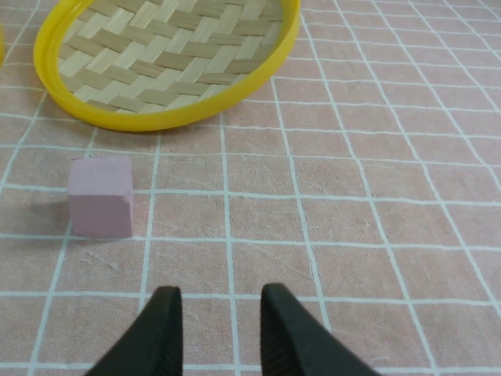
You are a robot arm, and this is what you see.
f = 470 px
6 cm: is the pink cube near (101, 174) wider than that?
No.
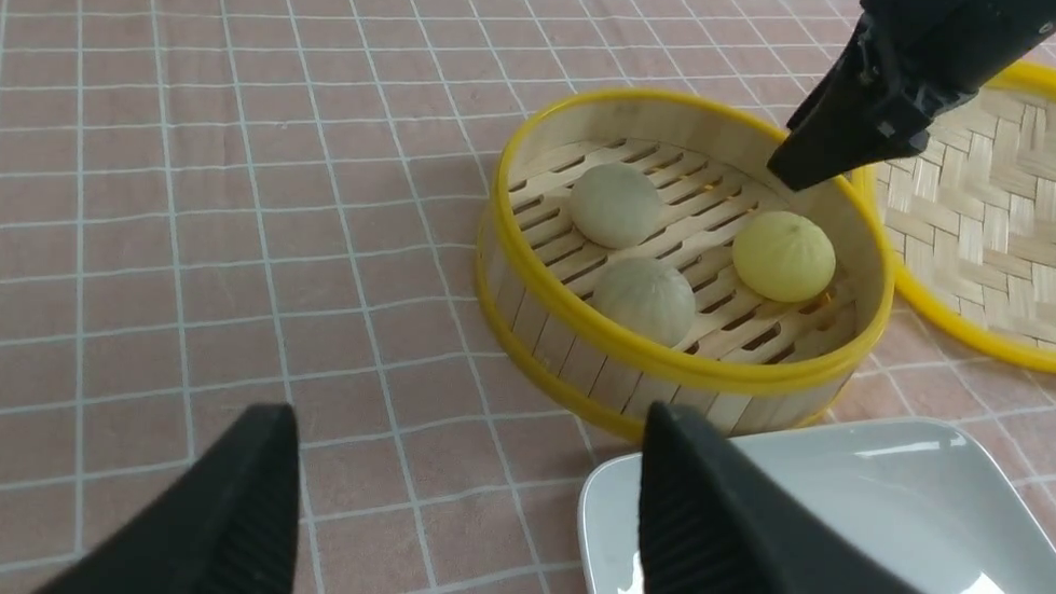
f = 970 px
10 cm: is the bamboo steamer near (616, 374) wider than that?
Yes.
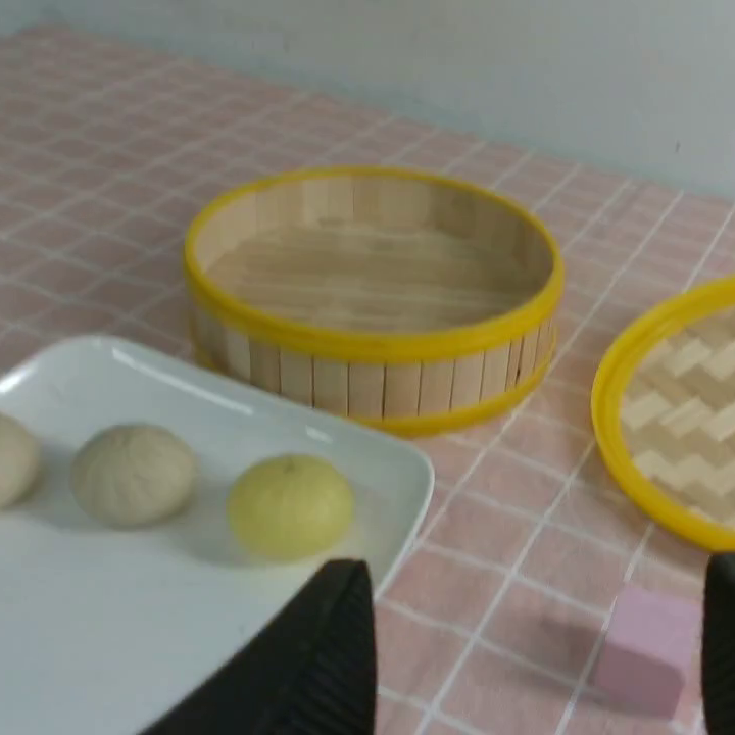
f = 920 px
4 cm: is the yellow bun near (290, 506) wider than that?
Yes.
